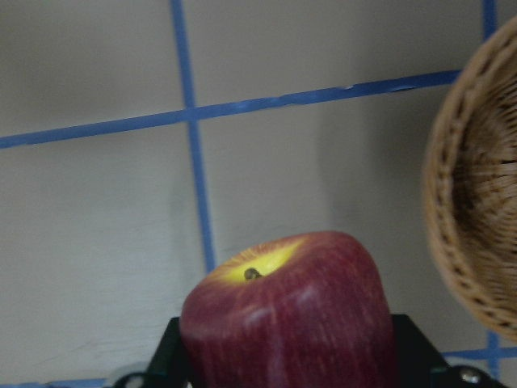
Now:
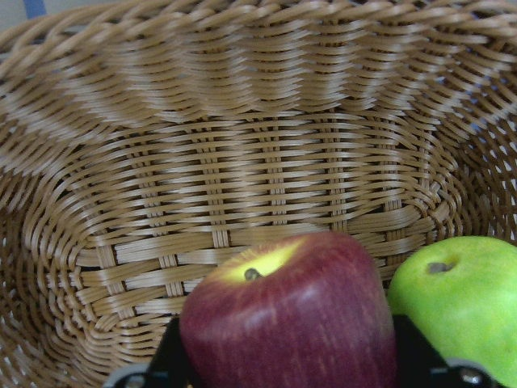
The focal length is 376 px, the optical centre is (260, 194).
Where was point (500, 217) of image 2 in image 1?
out of view
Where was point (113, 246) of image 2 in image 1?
out of view
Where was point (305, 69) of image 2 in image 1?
out of view
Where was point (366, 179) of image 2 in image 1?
out of view
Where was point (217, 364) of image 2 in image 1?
moved
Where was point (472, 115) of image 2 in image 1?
out of view
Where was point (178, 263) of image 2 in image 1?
out of view
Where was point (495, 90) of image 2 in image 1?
out of view
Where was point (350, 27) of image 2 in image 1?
out of view
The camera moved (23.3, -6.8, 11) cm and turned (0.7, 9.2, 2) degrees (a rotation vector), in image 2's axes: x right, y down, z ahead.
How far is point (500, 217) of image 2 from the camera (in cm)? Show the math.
Match in image 1: out of view, so can't triangulate
Depth by eye ≈ 22.0 cm
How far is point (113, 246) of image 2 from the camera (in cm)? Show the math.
Match in image 1: out of view, so can't triangulate
Depth by eye ≈ 20.5 cm
